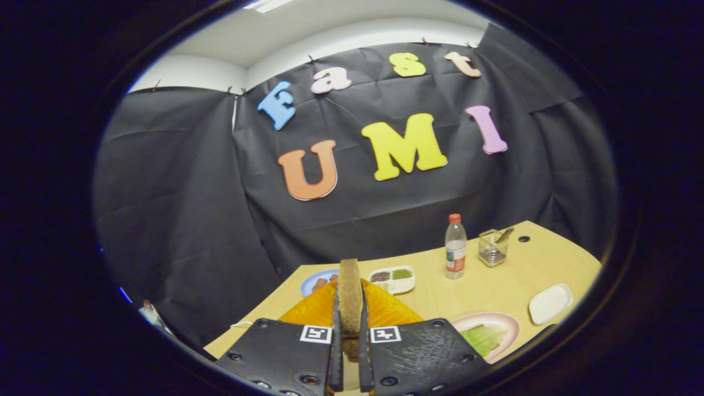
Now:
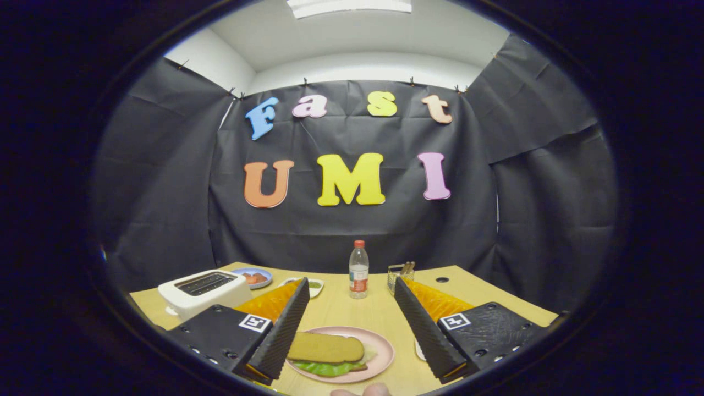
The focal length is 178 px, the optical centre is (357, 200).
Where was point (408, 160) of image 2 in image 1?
[457, 116]
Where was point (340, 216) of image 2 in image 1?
[403, 188]
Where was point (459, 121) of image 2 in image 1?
[487, 74]
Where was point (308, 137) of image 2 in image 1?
[341, 110]
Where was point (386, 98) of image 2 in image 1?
[409, 58]
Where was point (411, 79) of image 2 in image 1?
[423, 39]
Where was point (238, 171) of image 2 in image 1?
[272, 168]
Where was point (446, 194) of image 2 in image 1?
[504, 146]
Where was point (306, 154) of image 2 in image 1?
[346, 129]
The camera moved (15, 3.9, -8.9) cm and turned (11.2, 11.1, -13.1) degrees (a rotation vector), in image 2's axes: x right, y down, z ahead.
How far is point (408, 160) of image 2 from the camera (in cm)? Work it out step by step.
Match in image 1: (457, 116)
Lens distortion: too large to triangulate
Estimated depth ~ 95.0 cm
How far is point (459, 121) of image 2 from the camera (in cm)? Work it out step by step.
Match in image 1: (487, 74)
Lens distortion: too large to triangulate
Estimated depth ~ 92.4 cm
